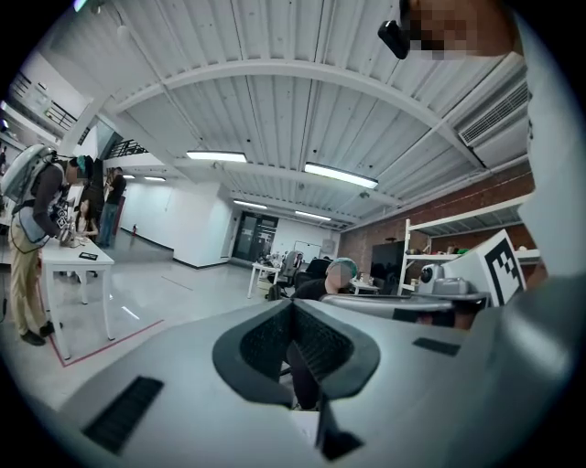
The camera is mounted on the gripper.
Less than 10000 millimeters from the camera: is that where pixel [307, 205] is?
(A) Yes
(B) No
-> A
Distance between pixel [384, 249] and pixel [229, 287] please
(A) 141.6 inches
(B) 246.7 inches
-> A
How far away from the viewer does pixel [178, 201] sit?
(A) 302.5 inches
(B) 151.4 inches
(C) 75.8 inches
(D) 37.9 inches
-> B
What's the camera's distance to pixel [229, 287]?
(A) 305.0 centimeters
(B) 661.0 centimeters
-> A
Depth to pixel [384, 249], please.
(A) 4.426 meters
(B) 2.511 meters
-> B
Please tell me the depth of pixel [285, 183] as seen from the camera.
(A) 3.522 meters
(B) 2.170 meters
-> A
